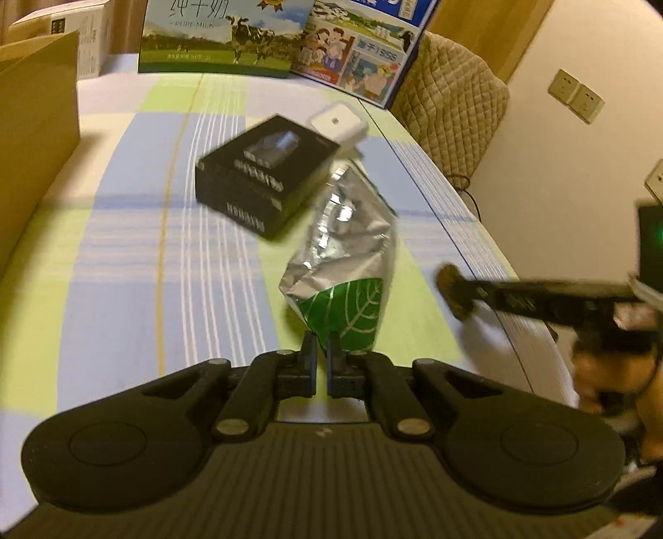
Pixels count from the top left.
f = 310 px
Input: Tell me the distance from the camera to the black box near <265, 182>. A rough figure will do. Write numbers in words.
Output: two hundred twenty-one millimetres
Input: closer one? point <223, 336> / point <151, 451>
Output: point <151, 451>
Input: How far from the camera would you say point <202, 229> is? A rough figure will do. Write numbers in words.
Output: two hundred thirty-one millimetres
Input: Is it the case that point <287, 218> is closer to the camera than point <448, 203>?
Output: yep
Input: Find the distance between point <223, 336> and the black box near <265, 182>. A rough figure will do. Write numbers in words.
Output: one hundred thirteen millimetres
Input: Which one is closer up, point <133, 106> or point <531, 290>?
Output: point <531, 290>
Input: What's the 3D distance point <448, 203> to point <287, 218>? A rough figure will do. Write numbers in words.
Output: two hundred forty-six millimetres
